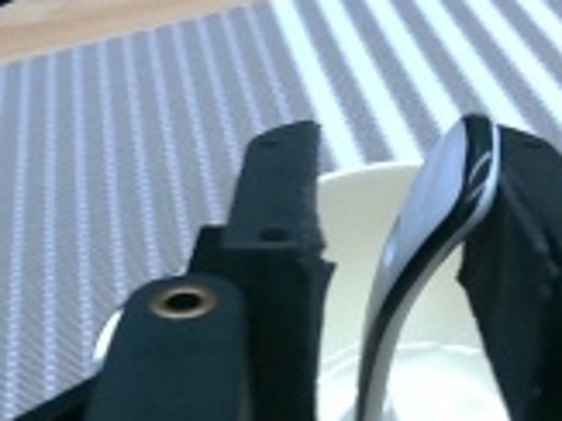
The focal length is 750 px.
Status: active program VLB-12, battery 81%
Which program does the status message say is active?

VLB-12

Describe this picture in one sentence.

Dark gripper fingers are at a shiny, curved utensil that reaches down into a white bowl-like container on a grey and white striped surface.

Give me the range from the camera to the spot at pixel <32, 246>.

29.4 centimetres

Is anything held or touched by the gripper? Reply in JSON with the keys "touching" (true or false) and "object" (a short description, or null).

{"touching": true, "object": "shiny curved metal utensil handle"}

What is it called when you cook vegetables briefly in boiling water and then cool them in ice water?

blanching

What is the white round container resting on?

a striped cloth or mat

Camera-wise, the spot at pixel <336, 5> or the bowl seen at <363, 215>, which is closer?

the bowl seen at <363, 215>

